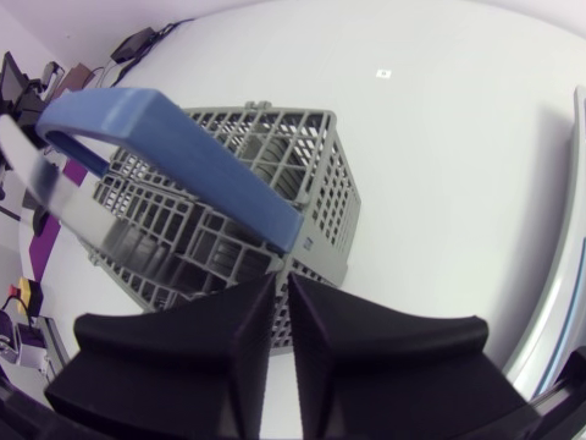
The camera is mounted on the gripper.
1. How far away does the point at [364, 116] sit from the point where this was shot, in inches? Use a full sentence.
The point at [364, 116] sits 11.2 inches from the camera.
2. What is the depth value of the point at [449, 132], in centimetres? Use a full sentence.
The point at [449, 132] appears at a camera distance of 23.9 centimetres.
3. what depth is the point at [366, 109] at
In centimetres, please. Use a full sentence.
From the viewpoint of this photo, the point at [366, 109] is 28.7 centimetres away.
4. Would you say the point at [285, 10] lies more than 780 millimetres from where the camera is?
no
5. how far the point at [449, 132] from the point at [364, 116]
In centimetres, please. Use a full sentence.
The point at [364, 116] lies at a distance from the point at [449, 132] of about 9.6 centimetres.
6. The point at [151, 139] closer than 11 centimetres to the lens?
yes
